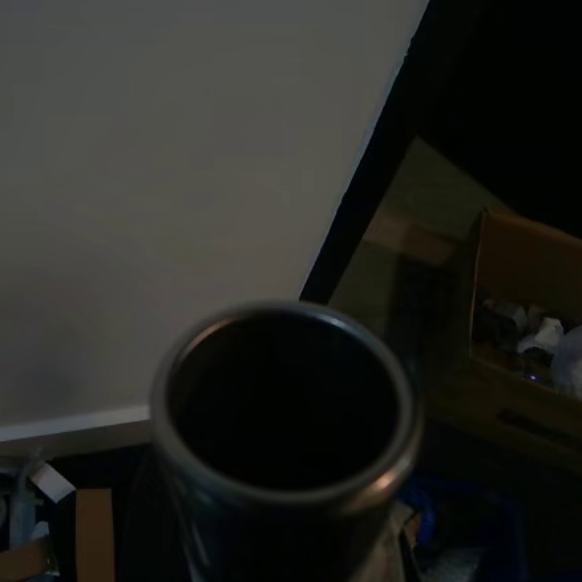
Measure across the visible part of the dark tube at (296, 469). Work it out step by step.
Actual size ~ 3.8 cm
Edge pixels: (161, 469), (411, 469)
Size in pixels = 411 - 161 = 250 px
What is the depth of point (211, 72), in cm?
29.0
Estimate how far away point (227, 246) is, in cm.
41.4
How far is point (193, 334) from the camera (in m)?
0.098
